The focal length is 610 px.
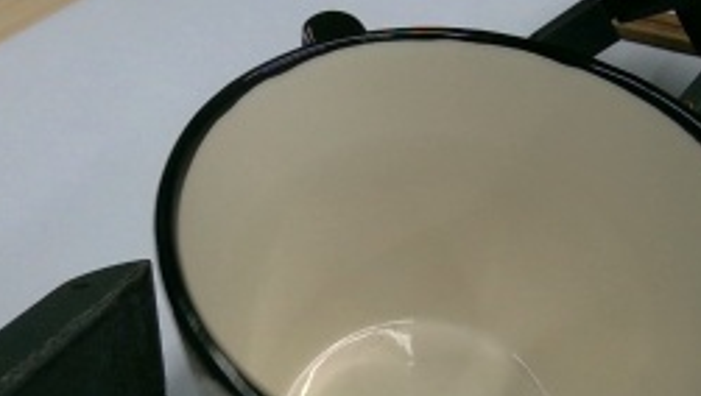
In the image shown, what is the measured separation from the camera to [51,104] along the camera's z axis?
266mm

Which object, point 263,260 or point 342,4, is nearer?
point 263,260

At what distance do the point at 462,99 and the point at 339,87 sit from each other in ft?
0.080

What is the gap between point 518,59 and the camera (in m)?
0.113

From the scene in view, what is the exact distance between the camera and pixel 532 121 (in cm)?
11.8

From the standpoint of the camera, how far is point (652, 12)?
24.2cm

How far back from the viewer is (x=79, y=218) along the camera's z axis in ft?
0.715

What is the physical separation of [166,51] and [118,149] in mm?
72

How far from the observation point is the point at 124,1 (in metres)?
0.333

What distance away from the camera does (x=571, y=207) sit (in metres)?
0.123

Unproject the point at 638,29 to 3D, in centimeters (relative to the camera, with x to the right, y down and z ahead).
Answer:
(14.3, -8.3, 29.6)

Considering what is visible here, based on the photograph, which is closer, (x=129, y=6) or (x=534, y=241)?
(x=534, y=241)

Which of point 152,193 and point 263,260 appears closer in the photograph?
point 263,260

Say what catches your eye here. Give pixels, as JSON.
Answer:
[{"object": "mug", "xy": [473, 285]}]

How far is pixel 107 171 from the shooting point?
0.236m

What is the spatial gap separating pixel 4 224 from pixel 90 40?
0.403 feet

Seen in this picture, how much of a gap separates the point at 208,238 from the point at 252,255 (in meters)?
0.016

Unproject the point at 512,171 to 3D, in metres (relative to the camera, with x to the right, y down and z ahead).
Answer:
(0.034, -0.005, 0.125)
